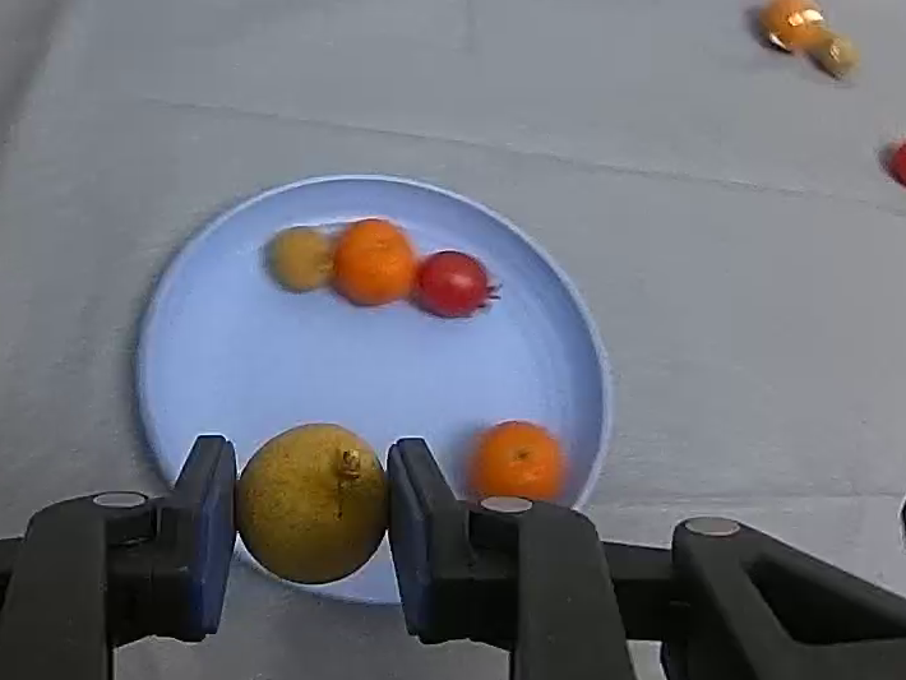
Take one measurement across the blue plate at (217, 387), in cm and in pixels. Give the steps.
Real span ≈ 19.8 cm
Opposite edges: (143, 322), (601, 347)
Span in pixels = √((601 - 143)² + (347 - 322)²) = 459 px
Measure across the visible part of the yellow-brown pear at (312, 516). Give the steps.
Real span ≈ 2.3 cm
Opposite edges: (312, 425), (312, 584)
Span in pixels = 584 - 425 = 159 px
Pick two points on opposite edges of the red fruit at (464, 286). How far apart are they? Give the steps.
Real span ≈ 3.6 cm
Opposite edges: (416, 277), (496, 293)
Span in pixels = √((496 - 416)² + (293 - 277)²) = 82 px
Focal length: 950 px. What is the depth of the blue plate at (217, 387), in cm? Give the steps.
Distance = focal length · real span / span in pixels = 950 · 19.8 / 459 = 41.0 cm
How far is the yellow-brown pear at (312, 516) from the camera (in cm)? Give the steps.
Distance = focal length · real span / span in pixels = 950 · 2.3 / 159 = 13.7 cm
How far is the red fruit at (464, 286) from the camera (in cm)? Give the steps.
Distance = focal length · real span / span in pixels = 950 · 3.6 / 82 = 41.7 cm
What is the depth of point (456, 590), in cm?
9.5
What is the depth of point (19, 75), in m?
0.430
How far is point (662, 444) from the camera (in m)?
0.401
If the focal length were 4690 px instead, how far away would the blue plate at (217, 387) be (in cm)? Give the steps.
Distance = focal length · real span / span in pixels = 4690 · 19.8 / 459 = 202.3 cm
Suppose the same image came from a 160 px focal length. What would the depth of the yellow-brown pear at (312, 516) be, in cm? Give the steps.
Distance = focal length · real span / span in pixels = 160 · 2.3 / 159 = 2.3 cm
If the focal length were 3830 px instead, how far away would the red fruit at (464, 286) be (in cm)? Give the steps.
Distance = focal length · real span / span in pixels = 3830 · 3.6 / 82 = 168.1 cm
